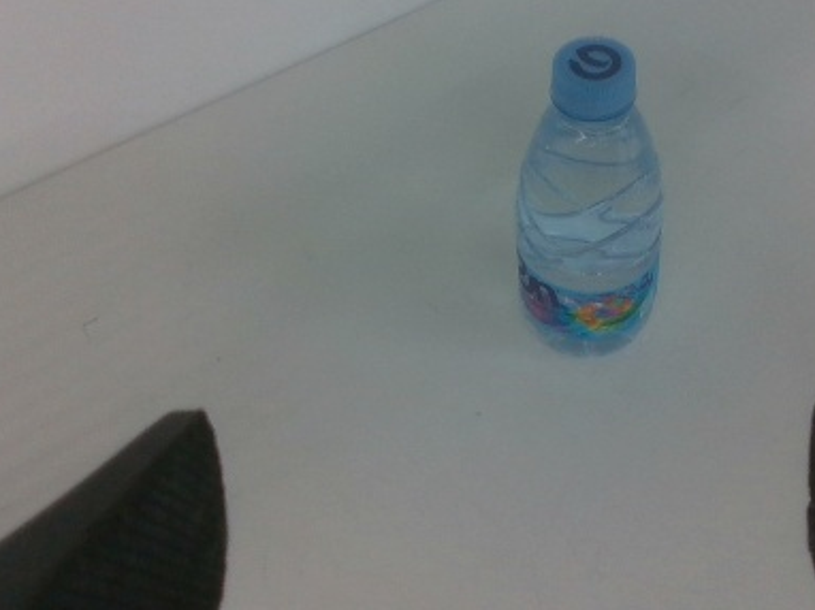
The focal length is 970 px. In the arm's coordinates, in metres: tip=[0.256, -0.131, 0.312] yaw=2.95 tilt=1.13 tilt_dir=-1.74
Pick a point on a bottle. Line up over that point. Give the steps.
Bottle: at (589, 193)
Where the gripper would land: below the image
Error right in the image ≈ 0.027 m
Error up in the image ≈ 0.210 m
Image right, in the arm's axes = (cos(yaw), sin(yaw)) = (cos(2.95), sin(2.95)) = (-0.982, 0.190)
Image up, in the arm's axes = (-sin(yaw), cos(yaw)) = (-0.190, -0.982)
Move = error right × image right + error up × image up = 0.027 × (-0.982, 0.190) + 0.210 × (-0.190, -0.982) = (-0.066, -0.201) m
Target = tip + move = (0.256, -0.131) + (-0.066, -0.201) = (0.190, -0.332) m
Distance to move = √((-0.066)² + (-0.201)²) = 0.212 m
Lined up before moving (within 0.02 m)? 0.212 ≥ 0.02, so no
